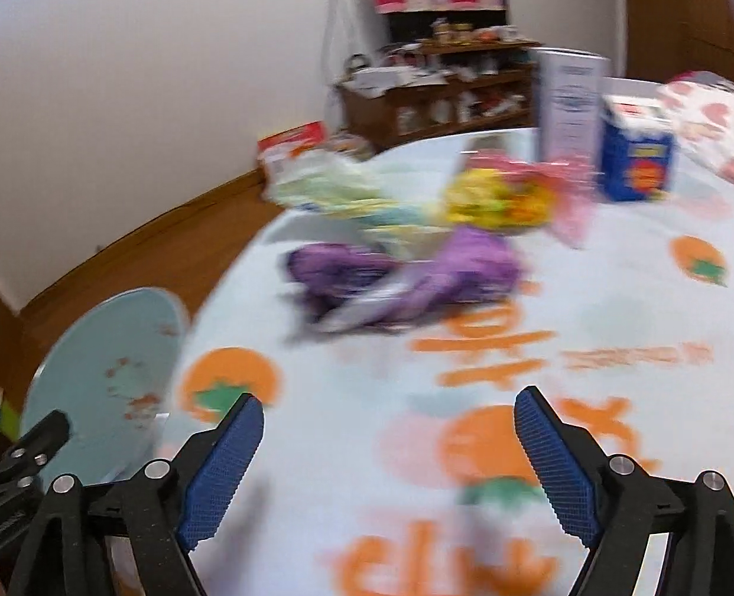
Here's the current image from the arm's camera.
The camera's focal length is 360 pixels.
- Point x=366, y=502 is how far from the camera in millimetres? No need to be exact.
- 141 millimetres
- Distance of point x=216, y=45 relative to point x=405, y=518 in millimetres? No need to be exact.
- 1995 millimetres
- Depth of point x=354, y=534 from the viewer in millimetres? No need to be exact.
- 130 millimetres
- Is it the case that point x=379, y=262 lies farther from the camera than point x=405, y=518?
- yes
